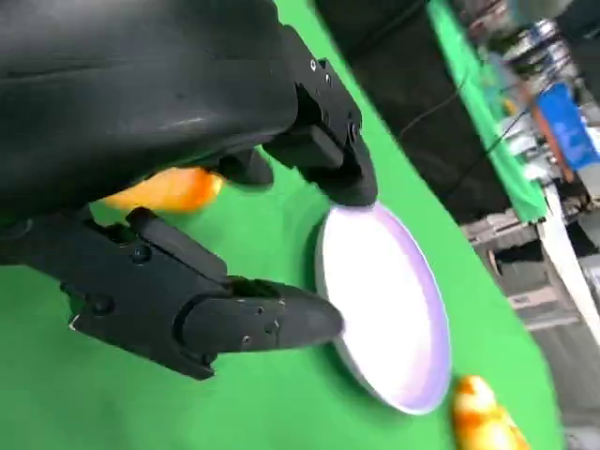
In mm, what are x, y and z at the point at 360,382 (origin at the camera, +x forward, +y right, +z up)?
(279, 42, -119)

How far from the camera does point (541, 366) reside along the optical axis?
704 mm

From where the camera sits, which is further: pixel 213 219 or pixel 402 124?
pixel 402 124

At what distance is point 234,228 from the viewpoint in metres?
0.265

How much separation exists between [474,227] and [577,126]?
0.377m

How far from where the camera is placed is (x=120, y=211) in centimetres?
20.8

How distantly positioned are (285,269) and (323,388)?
0.092 m

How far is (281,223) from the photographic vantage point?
305 mm

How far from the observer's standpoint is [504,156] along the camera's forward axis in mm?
990

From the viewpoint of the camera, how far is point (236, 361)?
0.732ft

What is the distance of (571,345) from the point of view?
3337 millimetres

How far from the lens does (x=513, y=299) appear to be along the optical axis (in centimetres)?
137.5

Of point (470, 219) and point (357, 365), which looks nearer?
point (357, 365)

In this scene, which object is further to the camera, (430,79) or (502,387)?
(430,79)

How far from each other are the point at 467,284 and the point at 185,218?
483 mm

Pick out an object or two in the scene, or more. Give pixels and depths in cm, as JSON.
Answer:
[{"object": "plate", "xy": [384, 309], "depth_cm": 36.3}]

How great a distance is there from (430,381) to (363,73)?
839mm

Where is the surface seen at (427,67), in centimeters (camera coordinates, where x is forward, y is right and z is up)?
(91.8, 30.5, 39.8)
